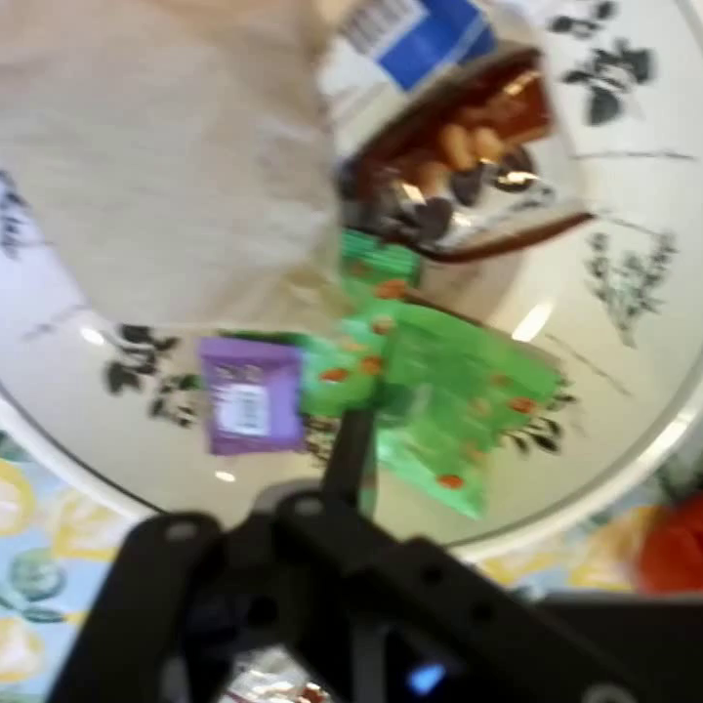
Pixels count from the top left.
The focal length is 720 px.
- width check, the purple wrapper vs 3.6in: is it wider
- Nope
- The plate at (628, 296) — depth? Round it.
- The plate at (628, 296) is at a depth of 13in.
